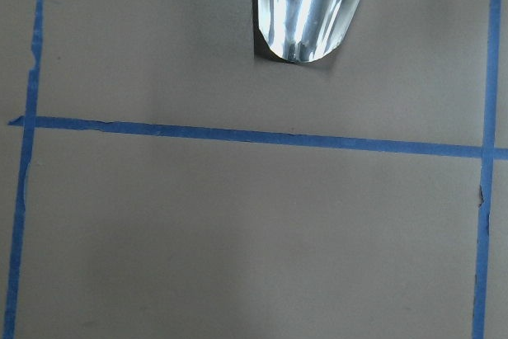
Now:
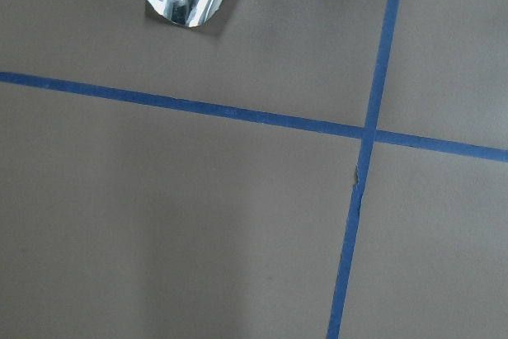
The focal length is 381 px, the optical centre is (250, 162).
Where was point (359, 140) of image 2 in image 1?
[480, 159]
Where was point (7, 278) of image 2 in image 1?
out of view
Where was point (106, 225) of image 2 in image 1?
[232, 271]
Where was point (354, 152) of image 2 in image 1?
[475, 171]
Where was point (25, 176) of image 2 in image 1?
[141, 229]
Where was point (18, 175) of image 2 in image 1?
[133, 228]
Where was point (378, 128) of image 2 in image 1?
[496, 146]
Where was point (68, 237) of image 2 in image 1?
[191, 288]
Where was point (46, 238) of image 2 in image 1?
[168, 292]
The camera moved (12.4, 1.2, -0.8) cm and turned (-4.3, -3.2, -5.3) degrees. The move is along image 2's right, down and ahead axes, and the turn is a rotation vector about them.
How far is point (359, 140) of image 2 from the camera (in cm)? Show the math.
Match in image 1: (480, 159)
Lens distortion: small
Without the rotation = (480, 159) rotated by (4.3, 3.2, 5.3) degrees = (511, 153)
Parallax in x = 511 - 359 = 152 px
Pixels from centre = 511 - 250 = 261 px
Depth = (focal length × move right - pixels from centre × move ahead) / parallax = (381 × 12.4 - 261 × (-0.8)) / 152 = (4724.4 - (-208.8)) / 152 = 4933.2 / 152 = 32.5 cm
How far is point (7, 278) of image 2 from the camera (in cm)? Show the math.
Match in image 1: out of view, so can't triangulate
Depth ≈ 34.9 cm
